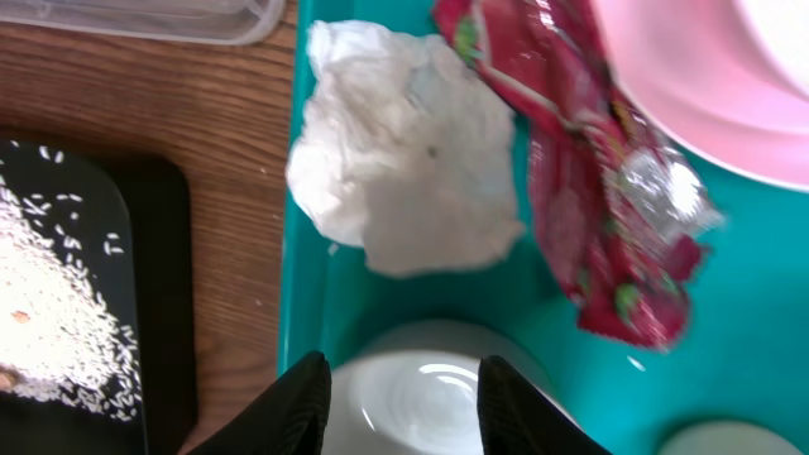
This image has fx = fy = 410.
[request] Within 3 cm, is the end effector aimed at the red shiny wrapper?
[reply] no
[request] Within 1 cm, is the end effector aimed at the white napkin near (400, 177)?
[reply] no
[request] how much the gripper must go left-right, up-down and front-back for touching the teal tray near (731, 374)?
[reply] 13.4 cm right, 5.5 cm down, 5.3 cm forward
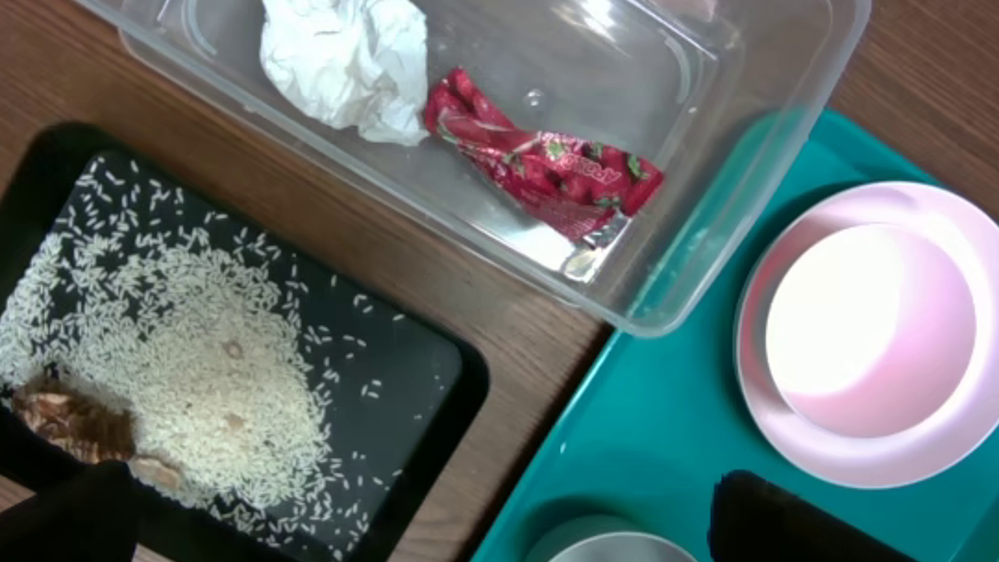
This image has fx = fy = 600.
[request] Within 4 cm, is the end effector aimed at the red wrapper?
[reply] no
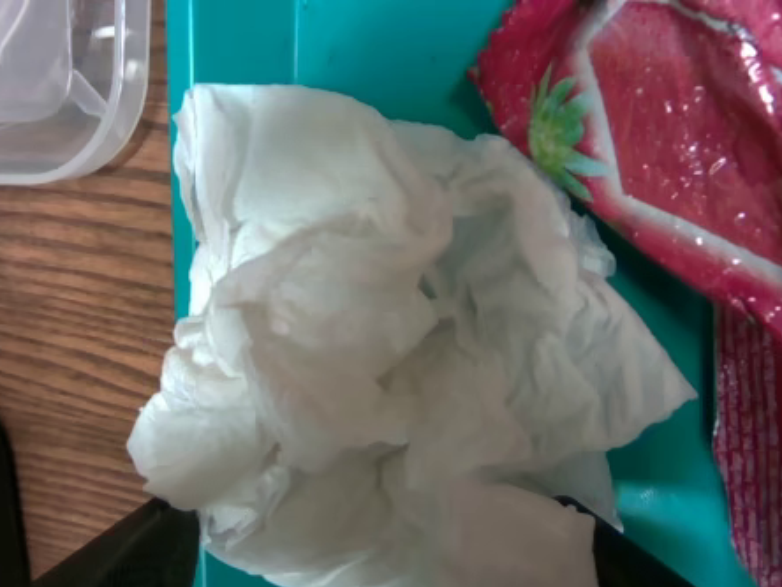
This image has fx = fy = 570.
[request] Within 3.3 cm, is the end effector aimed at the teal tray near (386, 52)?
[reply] no
